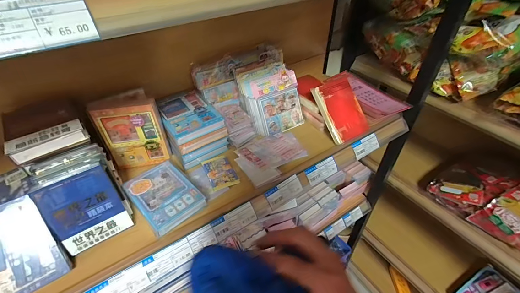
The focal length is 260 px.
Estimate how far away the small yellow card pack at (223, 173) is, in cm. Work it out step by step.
Opposite edges: (213, 158), (228, 187)
Real size ≈ 6.7 cm
Size in the image = √((228 − 213)² + (187 − 158)²) = 33 px
Depth = focal length × real size ÷ size in the image = 260 × 6.7 ÷ 33 = 52.8 cm
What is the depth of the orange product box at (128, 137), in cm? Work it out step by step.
Opposite edges: (87, 105), (170, 157)
Real size ≈ 18.8 cm
Size in the image = √((170 − 87)² + (157 − 105)²) = 98 px
Depth = focal length × real size ÷ size in the image = 260 × 18.8 ÷ 98 = 49.9 cm
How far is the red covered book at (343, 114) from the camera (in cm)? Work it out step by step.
Opposite edges: (326, 81), (353, 139)
Real size ≈ 14.8 cm
Size in the image = √((353 − 326)² + (139 − 81)²) = 64 px
Depth = focal length × real size ÷ size in the image = 260 × 14.8 ÷ 64 = 60.1 cm
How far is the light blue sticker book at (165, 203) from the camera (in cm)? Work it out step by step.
Opposite edges: (146, 170), (184, 220)
Real size ≈ 10.9 cm
Size in the image = √((184 − 146)² + (220 − 170)²) = 63 px
Depth = focal length × real size ÷ size in the image = 260 × 10.9 ÷ 63 = 45.0 cm
